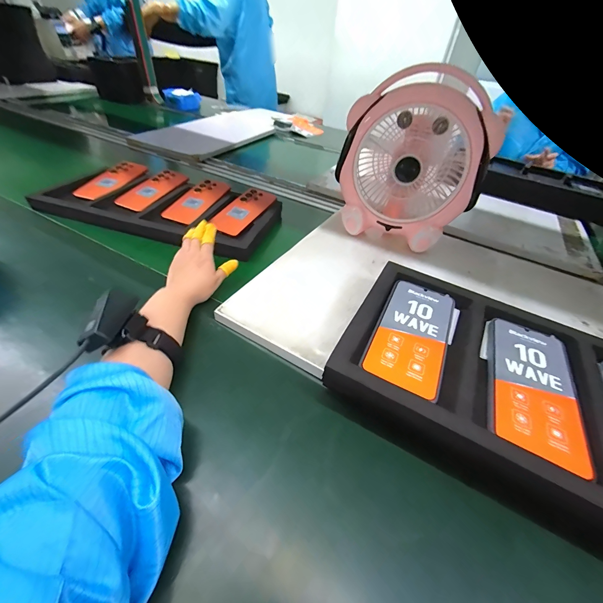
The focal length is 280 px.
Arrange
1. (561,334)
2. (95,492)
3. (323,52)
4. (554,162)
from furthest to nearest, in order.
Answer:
1. (323,52)
2. (554,162)
3. (561,334)
4. (95,492)

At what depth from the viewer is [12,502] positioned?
0.19m

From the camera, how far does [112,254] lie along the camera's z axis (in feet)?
1.72

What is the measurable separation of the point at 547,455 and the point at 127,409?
1.169 ft

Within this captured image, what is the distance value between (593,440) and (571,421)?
1.8 centimetres

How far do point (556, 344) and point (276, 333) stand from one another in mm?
337

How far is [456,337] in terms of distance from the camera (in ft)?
1.12

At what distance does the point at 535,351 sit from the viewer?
321mm

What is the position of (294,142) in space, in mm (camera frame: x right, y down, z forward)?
(-29, -659, 1172)

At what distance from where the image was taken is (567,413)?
0.878 feet

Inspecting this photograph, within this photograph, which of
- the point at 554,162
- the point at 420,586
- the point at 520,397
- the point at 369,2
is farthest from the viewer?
the point at 369,2

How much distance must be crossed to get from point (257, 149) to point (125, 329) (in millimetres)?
1146

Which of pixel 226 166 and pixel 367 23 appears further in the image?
pixel 367 23

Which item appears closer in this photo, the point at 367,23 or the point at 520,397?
the point at 520,397

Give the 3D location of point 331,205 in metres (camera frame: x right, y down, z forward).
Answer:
(0.082, -0.259, 0.764)

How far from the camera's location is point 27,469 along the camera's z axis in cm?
19.6

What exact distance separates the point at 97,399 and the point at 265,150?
1.22 m

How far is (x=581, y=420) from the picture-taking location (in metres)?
0.26

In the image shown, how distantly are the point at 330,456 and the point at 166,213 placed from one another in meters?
0.57

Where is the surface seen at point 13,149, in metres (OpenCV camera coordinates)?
(-1.240, -0.651, 1.218)

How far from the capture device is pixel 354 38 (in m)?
2.00

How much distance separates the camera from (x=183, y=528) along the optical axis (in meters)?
0.25
